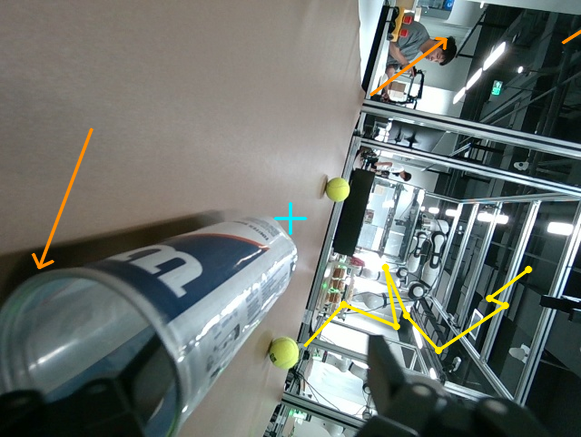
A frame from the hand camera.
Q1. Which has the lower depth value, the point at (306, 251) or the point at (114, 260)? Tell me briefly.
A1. Going with the point at (114, 260).

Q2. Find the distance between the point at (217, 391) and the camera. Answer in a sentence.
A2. It's 44.1 centimeters away.

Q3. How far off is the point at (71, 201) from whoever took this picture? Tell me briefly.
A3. About 14.3 centimeters.

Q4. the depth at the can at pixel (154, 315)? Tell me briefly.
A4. Somewhere near 12.1 centimeters.

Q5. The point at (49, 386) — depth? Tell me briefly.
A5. Maybe 14.1 centimeters.

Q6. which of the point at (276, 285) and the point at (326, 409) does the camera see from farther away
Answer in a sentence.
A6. My answer is the point at (326, 409).

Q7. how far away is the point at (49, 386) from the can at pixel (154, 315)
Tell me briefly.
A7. Around 6.4 centimeters.

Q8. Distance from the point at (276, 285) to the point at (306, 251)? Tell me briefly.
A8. Just about 70.7 centimeters.

